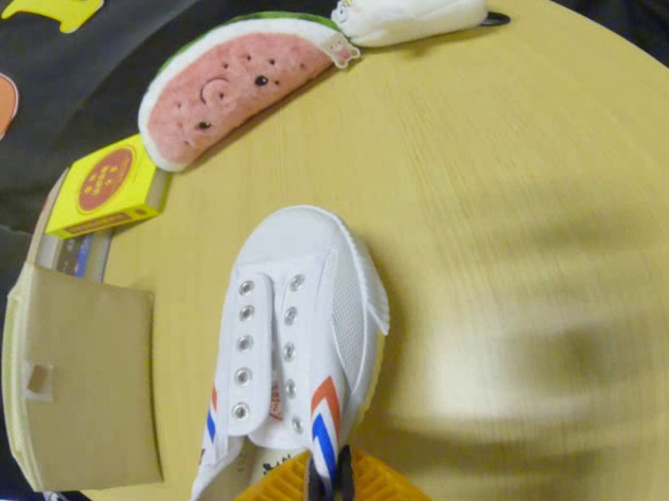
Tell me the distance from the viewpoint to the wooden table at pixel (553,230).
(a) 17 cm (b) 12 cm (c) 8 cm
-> a
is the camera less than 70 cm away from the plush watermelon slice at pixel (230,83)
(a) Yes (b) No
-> a
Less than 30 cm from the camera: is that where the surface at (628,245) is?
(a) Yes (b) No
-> a
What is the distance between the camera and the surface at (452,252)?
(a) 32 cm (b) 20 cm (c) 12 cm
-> b
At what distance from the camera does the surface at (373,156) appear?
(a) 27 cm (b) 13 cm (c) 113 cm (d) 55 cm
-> a
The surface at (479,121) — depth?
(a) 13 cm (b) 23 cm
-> b
